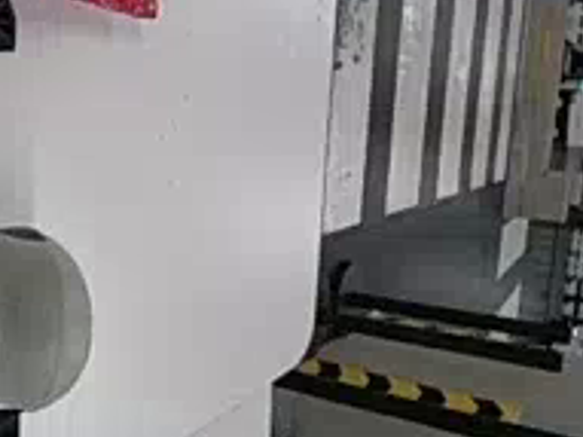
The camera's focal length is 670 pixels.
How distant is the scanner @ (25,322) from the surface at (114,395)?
0.5 feet
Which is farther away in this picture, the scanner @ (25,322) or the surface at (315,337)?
The surface at (315,337)
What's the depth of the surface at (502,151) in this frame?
19.3 feet
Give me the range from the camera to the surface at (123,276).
1.2 feet
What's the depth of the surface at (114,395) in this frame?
1.3 feet
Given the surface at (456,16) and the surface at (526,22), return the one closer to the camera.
The surface at (456,16)
